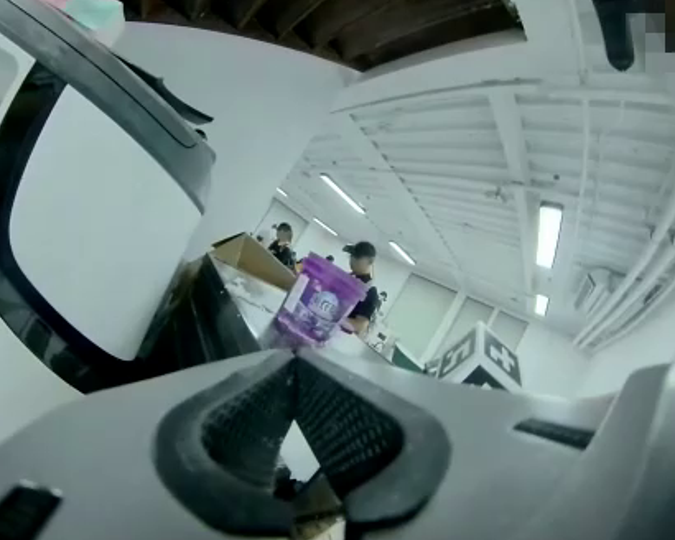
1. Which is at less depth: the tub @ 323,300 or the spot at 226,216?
the tub @ 323,300
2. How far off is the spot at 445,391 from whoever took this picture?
82 mm
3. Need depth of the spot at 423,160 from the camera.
2603 mm
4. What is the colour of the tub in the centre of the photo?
The tub is purple.
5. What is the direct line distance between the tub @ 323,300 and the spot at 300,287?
60 mm
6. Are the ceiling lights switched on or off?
The ceiling lights are switched on.
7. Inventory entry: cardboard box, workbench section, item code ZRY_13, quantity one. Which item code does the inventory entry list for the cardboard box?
ZRY_13
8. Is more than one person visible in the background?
Yes, more than one.
